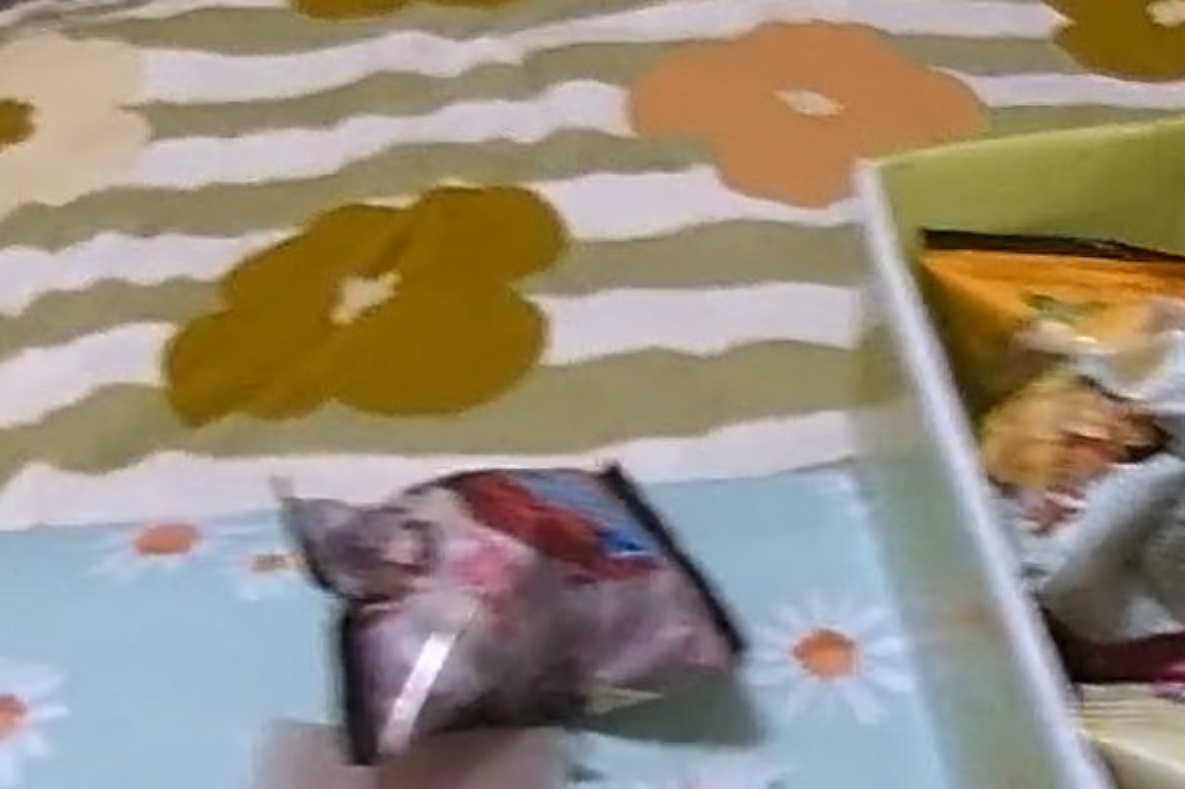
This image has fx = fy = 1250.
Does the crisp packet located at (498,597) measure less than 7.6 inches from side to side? yes
